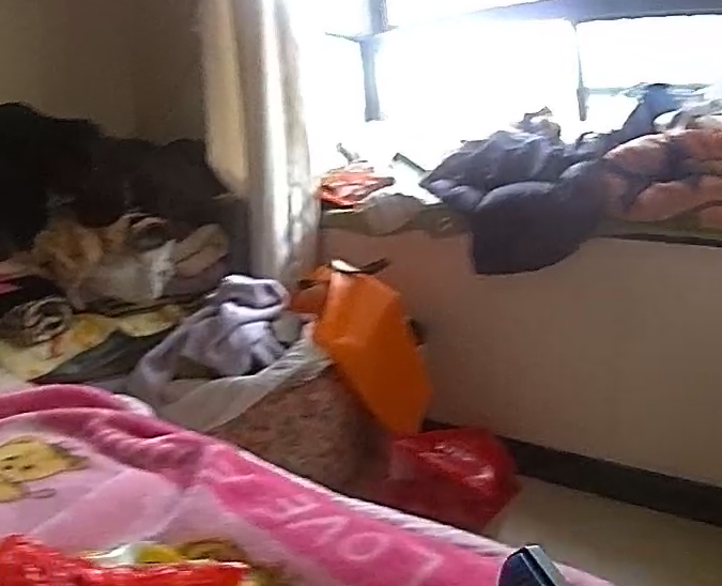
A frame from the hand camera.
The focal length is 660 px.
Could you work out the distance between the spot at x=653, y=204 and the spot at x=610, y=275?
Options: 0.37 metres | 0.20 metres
0.20 metres
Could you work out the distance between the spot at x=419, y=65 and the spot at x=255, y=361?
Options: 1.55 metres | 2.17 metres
1.55 metres
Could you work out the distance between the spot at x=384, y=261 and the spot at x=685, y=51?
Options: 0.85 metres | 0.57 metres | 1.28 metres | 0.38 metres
1.28 metres
